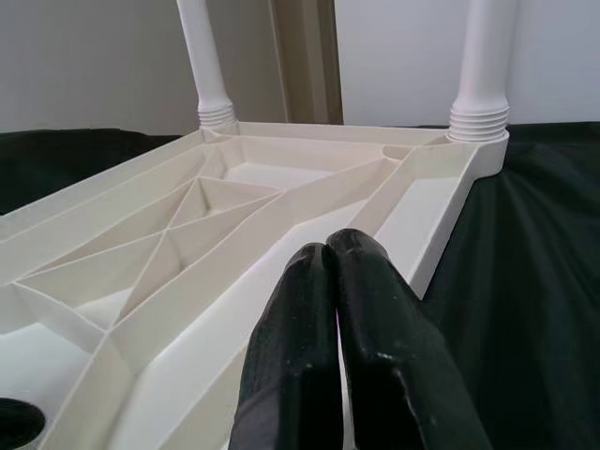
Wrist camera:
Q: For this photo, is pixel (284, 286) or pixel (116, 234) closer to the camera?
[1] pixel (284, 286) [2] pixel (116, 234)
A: 1
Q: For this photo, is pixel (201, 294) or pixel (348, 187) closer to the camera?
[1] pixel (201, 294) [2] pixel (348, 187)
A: 1
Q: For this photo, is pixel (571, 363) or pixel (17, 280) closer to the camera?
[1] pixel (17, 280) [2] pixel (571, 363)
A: 2
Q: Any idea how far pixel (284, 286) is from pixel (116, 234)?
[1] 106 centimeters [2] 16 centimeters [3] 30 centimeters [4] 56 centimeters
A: 3
